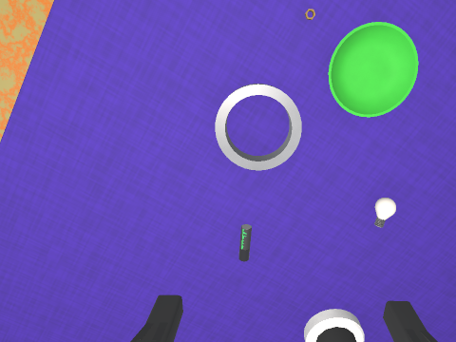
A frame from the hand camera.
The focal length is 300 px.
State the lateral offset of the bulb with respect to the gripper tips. Best guess: 144 millimeters to the right.
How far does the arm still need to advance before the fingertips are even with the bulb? About 243 millimeters, forward only.
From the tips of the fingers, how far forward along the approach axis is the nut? 264 millimeters.
